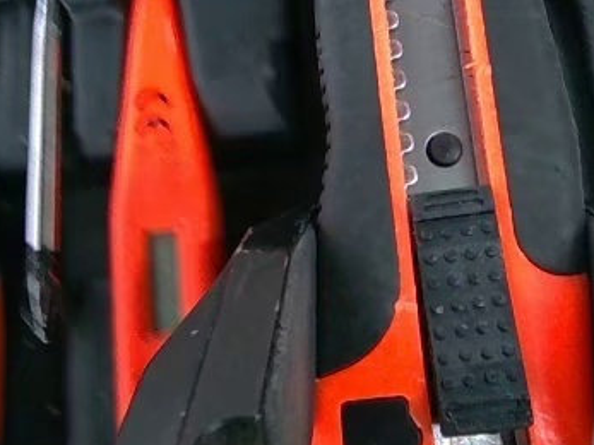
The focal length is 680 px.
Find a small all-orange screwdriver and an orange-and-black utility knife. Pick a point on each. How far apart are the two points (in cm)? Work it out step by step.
Small all-orange screwdriver: at (168, 257), depth: about 10.8 cm
Orange-and-black utility knife: at (456, 308), depth: about 9.1 cm
Gap in the image plane: about 4.4 cm
Depth gap = 10.8 - 9.1 = 1.7 cm
Straight-line distance = sqrt(gap in the image plane^2 + depth gap^2) = sqrt(4.4^2 + 1.7^2) = 4.7 cm
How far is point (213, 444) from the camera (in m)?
0.060
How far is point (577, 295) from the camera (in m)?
0.093
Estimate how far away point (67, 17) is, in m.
0.125
